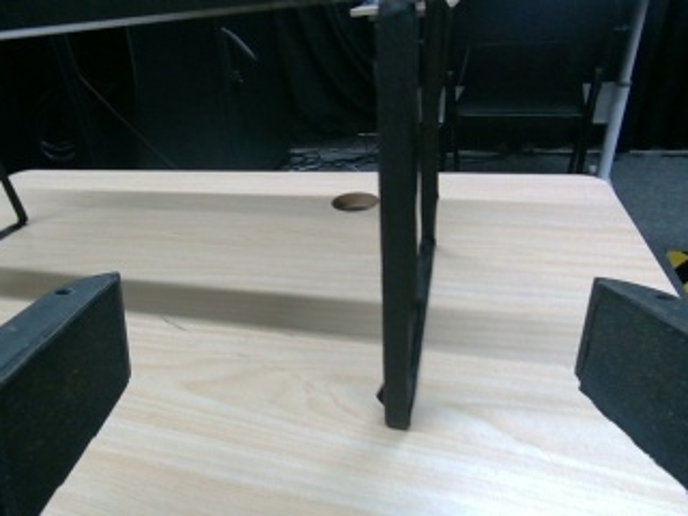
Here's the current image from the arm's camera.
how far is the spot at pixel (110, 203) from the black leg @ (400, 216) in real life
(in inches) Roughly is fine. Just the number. 19
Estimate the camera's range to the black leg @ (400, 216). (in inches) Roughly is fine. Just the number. 7
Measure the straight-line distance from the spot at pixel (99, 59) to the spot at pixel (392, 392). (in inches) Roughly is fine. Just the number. 72
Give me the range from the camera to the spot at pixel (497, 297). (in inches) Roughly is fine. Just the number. 14
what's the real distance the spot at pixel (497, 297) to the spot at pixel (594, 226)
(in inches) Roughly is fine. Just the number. 6
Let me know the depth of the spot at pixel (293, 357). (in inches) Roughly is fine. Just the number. 12
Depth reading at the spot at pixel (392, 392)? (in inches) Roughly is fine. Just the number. 9
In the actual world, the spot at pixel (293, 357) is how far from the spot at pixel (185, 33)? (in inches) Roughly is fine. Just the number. 65
